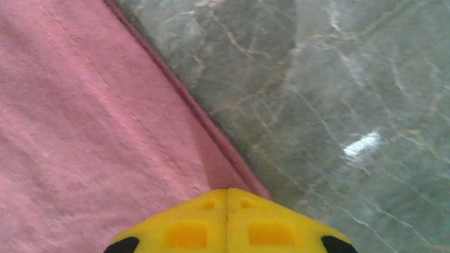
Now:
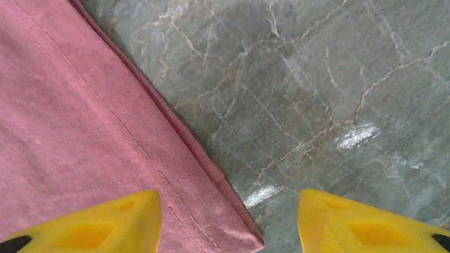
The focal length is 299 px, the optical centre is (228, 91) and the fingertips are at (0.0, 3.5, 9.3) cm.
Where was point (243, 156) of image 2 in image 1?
[289, 170]
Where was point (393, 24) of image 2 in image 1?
out of view
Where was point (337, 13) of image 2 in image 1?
[409, 3]
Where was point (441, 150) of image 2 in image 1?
out of view
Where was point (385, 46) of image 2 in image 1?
out of view
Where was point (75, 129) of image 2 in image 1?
[90, 141]
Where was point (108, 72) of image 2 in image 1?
[134, 72]
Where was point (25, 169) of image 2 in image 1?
[28, 187]
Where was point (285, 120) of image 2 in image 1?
[340, 128]
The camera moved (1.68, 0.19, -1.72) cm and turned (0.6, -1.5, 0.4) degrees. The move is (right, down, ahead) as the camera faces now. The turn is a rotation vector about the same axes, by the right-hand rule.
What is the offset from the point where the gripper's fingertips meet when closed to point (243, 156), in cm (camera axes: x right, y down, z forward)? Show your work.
In image 1: (289, 170)
Lens distortion: small
Without the rotation = (289, 170) rotated by (-0.6, 1.5, -0.4) degrees = (298, 173)
Disparity in x = 298 - 243 = 55 px
Pixels from centre = 298 - 228 = 70 px
Depth = (focal length × move right - pixels from centre × move ahead) / disparity = (299 × 1.68 - 70 × (-1.72)) / 55 = (502.32 - (-120.4)) / 55 = 622.72 / 55 = 11.3 cm
Right of the camera = (x - centre x) × depth / focal length = (243 - 228) × 11.3 / 299 = 0.6 cm
Down from the camera = (y - centre y) × depth / focal length = (156 - 91) × 11.3 / 299 = 2.5 cm
From the fingertips = (right, down, depth) - fingertips = (0.6, 2.5, 11.3) - (0.0, 3.5, 9.3) = (0.6, -1.0, 2.0) cm
Is that point where the fingertips would close? no
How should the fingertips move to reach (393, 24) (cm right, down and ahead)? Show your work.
In image 1: out of view, so can't triangulate
Depth ≈ 10.0 cm
Right of the camera = (x - centre x) × depth / focal length = (393 - 228) × 10.0 / 299 = 5.5 cm
Down from the camera = (y - centre y) × depth / focal length = (24 - 91) × 10.0 / 299 = -2.2 cm
From the fingertips = (right, down, depth) - fingertips = (5.5, -2.2, 10.0) - (0.0, 3.5, 9.3) = (5.5, -5.7, 0.7) cm
Is that point where the fingertips would close? no
